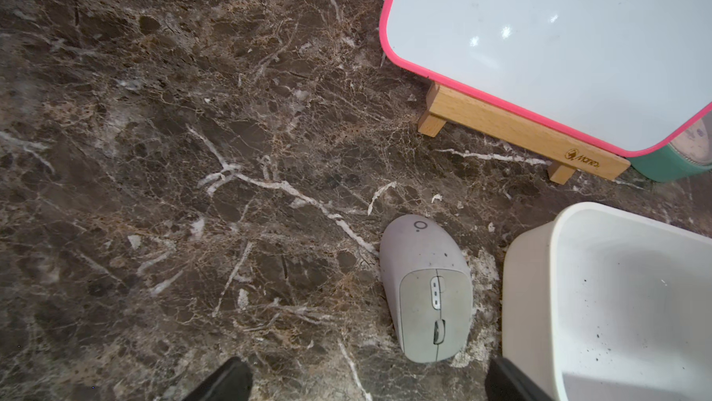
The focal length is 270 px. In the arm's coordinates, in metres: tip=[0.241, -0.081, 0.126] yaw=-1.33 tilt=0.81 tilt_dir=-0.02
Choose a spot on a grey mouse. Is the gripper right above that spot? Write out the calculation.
Grey mouse: pixel (422, 263)
Where the gripper would land: (328, 338)
Offset right in the image ≈ 0.061 m
Offset up in the image ≈ 0.050 m
Image right, in the arm's axes = (cos(yaw), sin(yaw)) = (cos(-1.33), sin(-1.33)) = (0.238, -0.971)
Image up, in the arm's axes = (-sin(yaw), cos(yaw)) = (0.971, 0.238)
Move = offset right · image right + offset up · image up = 0.061 · (0.238, -0.971) + 0.050 · (0.971, 0.238) = (0.063, -0.047) m
New position = tip + move = (0.241, -0.081) + (0.063, -0.047) = (0.304, -0.128) m
Distance to move = √(0.063² + (-0.047)²) = 0.079 m
Lined up (within 0.02 m)? 0.079 ≥ 0.02, so no
